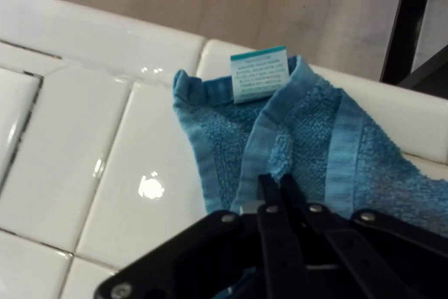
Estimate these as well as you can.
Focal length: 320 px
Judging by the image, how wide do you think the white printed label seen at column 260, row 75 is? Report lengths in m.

0.032 m

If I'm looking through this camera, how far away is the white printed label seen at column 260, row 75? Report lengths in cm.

18.0 cm

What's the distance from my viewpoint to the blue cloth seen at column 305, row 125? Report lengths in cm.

17.3 cm

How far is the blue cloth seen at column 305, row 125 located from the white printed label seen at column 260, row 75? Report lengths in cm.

3.8 cm

